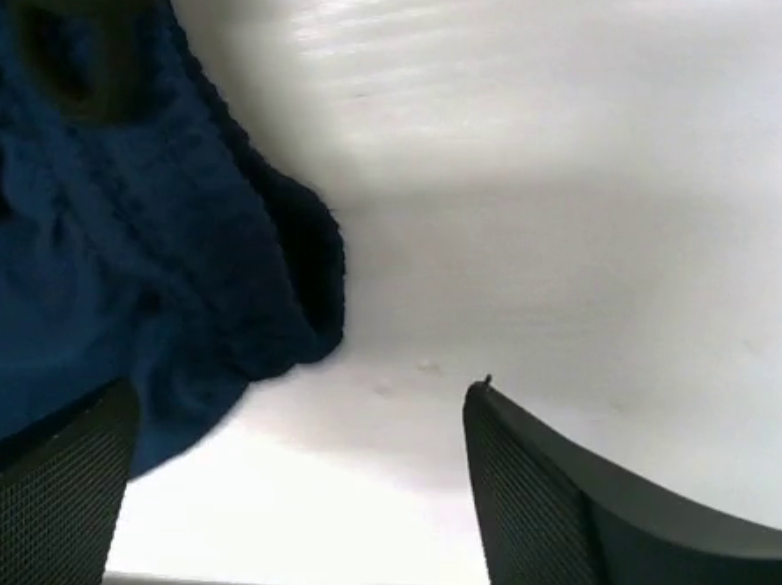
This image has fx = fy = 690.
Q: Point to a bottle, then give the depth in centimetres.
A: not in frame
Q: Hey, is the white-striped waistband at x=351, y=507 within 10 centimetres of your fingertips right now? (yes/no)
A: no white-striped waistband visible
